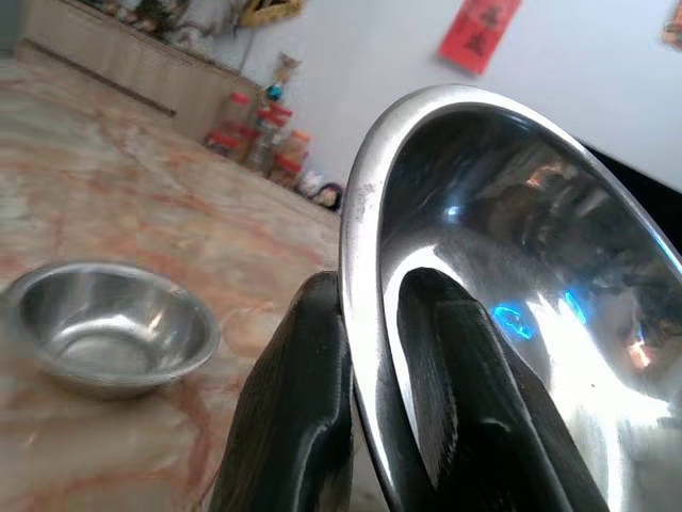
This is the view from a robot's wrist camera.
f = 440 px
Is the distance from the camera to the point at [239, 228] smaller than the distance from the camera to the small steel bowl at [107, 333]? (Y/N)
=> N.
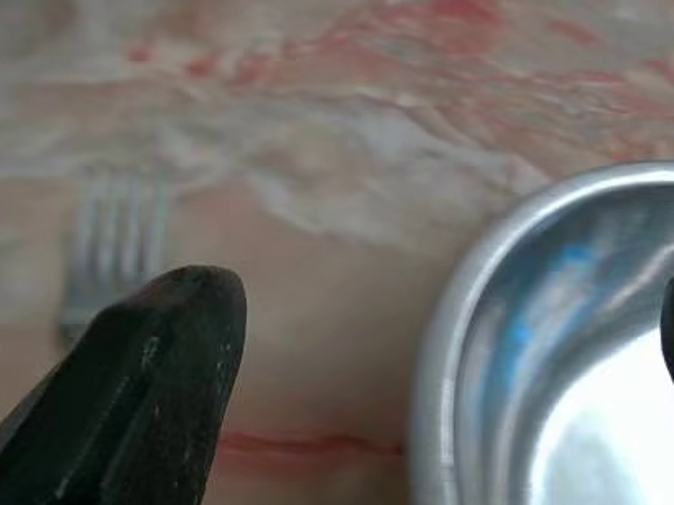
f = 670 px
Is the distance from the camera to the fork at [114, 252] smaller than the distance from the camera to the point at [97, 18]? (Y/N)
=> Y.
